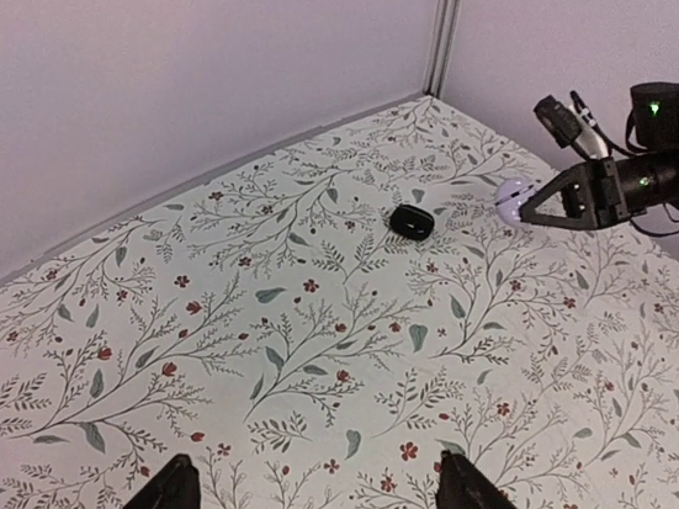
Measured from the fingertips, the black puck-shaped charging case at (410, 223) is 42.8 cm away.
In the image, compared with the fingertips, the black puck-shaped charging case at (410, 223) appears higher.
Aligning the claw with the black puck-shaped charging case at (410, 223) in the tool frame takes 11.0 cm right and 8.2 cm down.
